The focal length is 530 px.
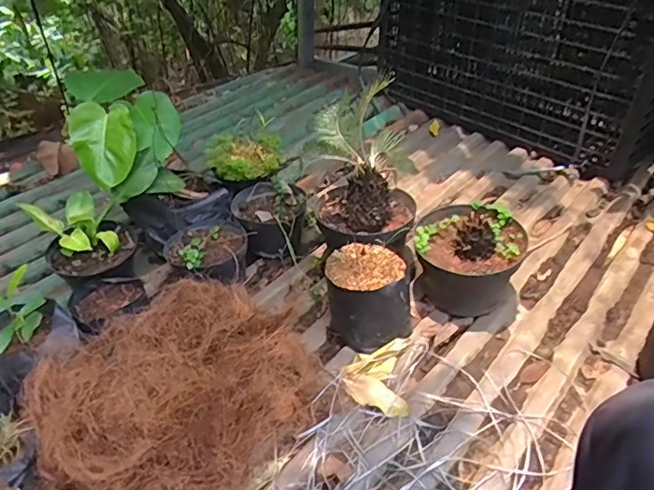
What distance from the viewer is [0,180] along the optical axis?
1.516m

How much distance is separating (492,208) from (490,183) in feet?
1.140

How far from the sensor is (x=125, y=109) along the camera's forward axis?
1018mm

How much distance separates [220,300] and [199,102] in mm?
1263

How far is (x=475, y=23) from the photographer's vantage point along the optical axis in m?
1.560

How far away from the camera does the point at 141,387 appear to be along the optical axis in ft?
2.498

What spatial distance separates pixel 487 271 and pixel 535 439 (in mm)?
291

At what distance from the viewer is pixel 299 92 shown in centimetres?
194.0

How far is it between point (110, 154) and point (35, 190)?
2.038 ft

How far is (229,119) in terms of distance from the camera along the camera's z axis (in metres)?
1.944

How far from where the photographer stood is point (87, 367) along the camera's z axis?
801 mm

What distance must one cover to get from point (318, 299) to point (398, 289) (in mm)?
221

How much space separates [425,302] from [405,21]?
1050mm

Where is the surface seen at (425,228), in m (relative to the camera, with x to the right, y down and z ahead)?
(0.196, -0.032, 1.046)

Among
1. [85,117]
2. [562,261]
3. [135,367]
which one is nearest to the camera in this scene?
[135,367]

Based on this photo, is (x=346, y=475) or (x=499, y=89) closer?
(x=346, y=475)

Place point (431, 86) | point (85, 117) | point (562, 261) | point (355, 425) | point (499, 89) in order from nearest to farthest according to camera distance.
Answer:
1. point (355, 425)
2. point (85, 117)
3. point (562, 261)
4. point (499, 89)
5. point (431, 86)

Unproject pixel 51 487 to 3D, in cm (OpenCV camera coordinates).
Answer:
(-38.5, 33.9, 73.7)

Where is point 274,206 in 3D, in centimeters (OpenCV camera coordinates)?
(-12.4, -9.1, 123.2)

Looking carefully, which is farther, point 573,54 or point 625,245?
point 573,54

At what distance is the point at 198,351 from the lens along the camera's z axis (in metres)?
0.827

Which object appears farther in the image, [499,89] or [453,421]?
[499,89]

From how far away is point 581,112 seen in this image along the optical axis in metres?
1.435
